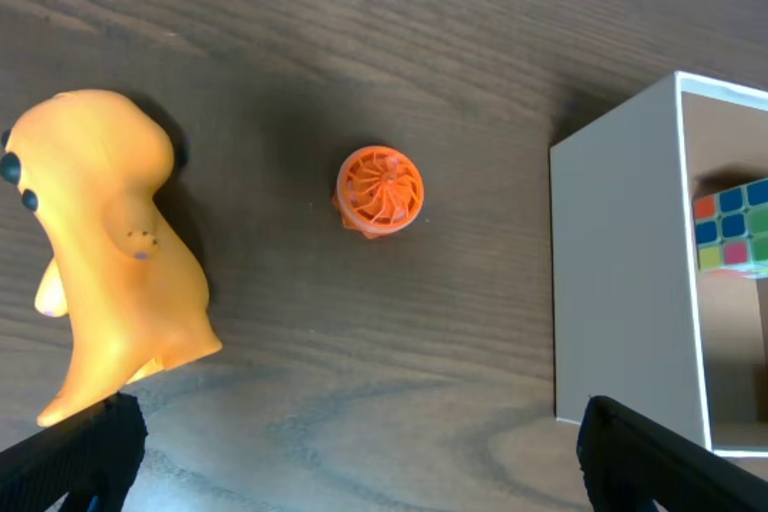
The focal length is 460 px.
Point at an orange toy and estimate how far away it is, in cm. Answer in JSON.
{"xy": [87, 162], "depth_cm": 19.6}
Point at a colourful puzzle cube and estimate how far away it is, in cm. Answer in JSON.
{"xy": [751, 218], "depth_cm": 30.8}
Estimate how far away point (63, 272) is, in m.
0.191
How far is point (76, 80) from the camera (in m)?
0.258
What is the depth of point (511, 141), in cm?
32.4
